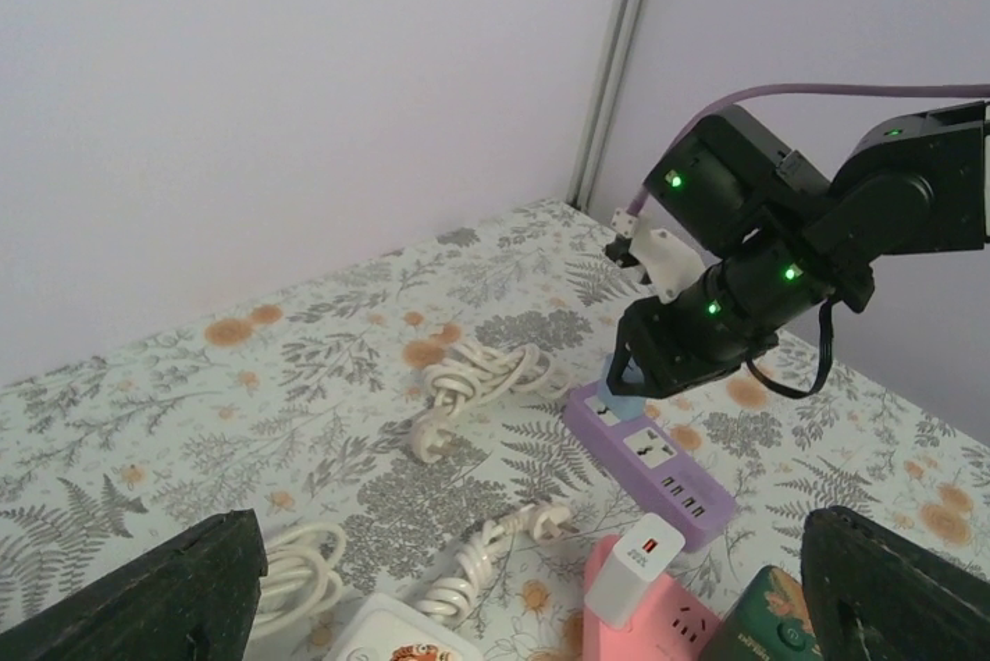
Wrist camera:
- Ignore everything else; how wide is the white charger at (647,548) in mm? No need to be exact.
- ~28 mm.
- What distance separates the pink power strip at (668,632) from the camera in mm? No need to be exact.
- ~364 mm.
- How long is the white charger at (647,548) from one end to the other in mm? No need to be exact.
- ~69 mm.
